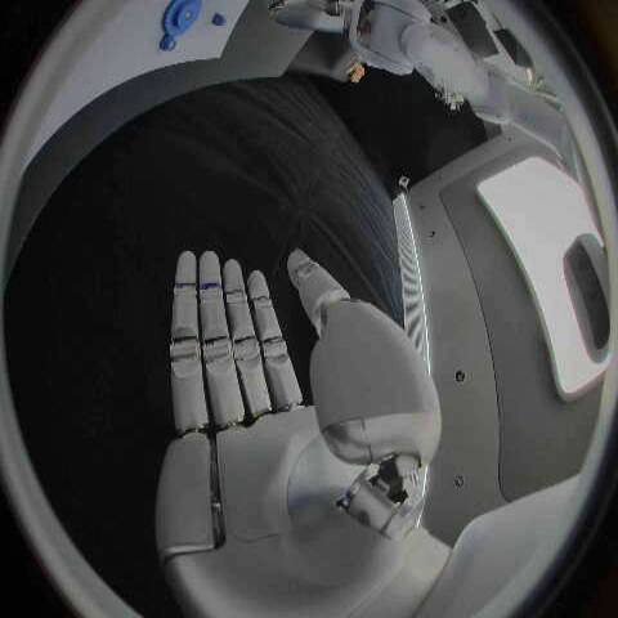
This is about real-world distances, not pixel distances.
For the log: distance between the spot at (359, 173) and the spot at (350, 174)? ~0.26 m
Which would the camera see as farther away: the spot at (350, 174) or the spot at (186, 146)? The spot at (350, 174)
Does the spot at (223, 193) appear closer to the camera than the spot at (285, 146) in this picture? Yep
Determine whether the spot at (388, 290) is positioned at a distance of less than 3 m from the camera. Yep
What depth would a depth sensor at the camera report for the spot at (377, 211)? ~1.65 m
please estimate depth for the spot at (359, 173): ~1.57 m
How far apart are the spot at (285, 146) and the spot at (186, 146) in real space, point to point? ~0.61 m
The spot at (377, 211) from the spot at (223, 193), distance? ~1.58 m
